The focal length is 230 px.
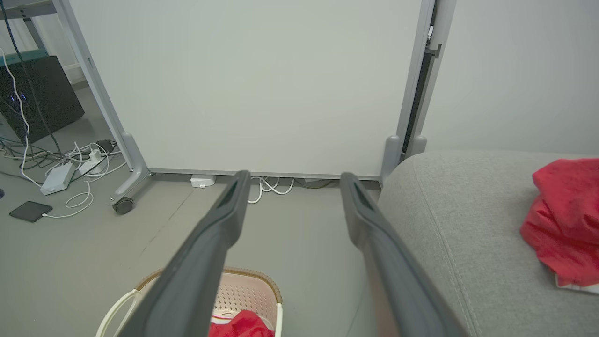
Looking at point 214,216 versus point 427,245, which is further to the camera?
point 427,245

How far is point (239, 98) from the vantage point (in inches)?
27.74

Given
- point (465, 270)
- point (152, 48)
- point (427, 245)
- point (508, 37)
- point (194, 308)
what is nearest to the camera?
point (194, 308)

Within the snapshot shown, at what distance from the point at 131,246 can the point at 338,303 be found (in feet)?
2.11

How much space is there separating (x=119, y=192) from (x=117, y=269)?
0.29m

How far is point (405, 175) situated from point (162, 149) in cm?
83.9

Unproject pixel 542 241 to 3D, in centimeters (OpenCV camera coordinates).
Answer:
(25.2, 7.6, 21.8)

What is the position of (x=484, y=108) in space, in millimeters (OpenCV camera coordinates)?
(531, -166, 625)

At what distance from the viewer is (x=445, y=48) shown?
560 millimetres

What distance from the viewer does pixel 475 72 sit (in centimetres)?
57.8

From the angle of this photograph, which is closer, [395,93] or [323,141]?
[395,93]

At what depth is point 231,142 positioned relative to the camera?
2.627ft

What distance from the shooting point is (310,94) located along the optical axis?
2.206 ft

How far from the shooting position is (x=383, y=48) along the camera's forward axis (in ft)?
1.91

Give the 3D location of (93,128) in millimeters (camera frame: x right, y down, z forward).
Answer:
(-1435, -268, 1565)

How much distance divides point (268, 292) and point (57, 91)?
221.1 centimetres

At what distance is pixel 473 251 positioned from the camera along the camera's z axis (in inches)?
9.78

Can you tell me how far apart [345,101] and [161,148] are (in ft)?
2.27

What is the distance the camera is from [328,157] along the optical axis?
0.79 meters

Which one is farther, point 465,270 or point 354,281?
point 354,281

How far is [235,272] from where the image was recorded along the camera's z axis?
44.7 cm

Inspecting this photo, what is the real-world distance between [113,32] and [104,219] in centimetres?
62.5

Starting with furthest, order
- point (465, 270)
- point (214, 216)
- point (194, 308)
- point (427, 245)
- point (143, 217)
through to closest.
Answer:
1. point (143, 217)
2. point (427, 245)
3. point (465, 270)
4. point (214, 216)
5. point (194, 308)
